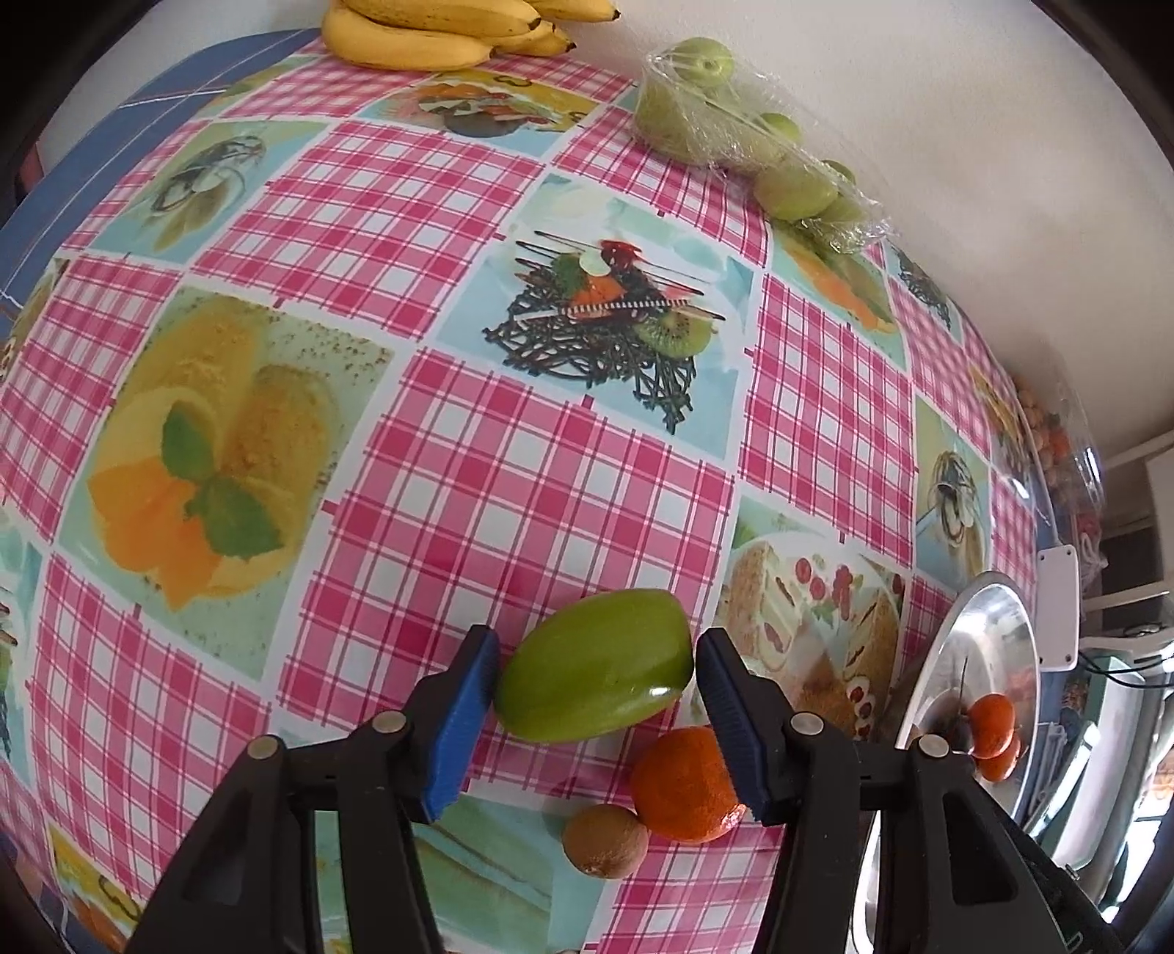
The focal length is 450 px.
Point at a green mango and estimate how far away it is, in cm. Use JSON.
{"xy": [609, 660], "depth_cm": 10.5}
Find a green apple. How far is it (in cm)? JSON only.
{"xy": [789, 190], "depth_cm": 19.6}
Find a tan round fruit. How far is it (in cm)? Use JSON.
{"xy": [605, 839], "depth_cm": 10.5}
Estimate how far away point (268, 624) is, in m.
0.106
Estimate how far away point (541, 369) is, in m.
0.151
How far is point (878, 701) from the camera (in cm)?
17.2
